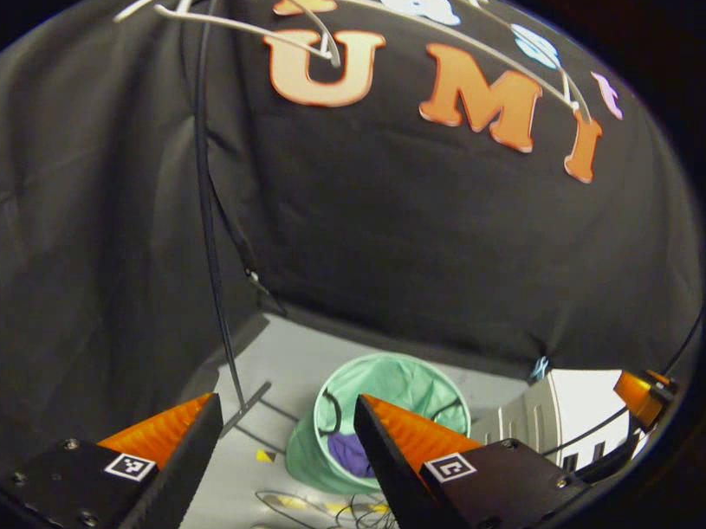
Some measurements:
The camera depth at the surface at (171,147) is 65.1 cm.
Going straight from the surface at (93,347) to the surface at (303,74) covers 97.4 cm.
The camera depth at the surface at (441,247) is 89.6 cm.
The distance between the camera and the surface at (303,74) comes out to 58.5 cm.
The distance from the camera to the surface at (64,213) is 31.2 cm.
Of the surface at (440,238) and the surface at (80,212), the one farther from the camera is the surface at (440,238).
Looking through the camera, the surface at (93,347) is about 40.7 cm away.
